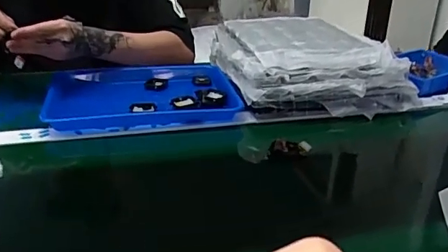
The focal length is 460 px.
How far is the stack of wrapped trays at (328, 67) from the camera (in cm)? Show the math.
Edge pixels: (210, 59), (411, 82)
True span: about 39.9 cm
Span in pixels = sqrt((411 - 210)^2 + (82 - 59)^2) = 202 px
Depth = focal length * true span / span in pixels = 460 * 39.9 / 202 = 90.9 cm
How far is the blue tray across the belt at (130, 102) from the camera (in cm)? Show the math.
Edge pixels: (40, 113), (243, 101)
True span: about 37.6 cm
Span in pixels = sqrt((243 - 40)^2 + (113 - 101)^2) = 203 px
Depth = focal length * true span / span in pixels = 460 * 37.6 / 203 = 85.2 cm
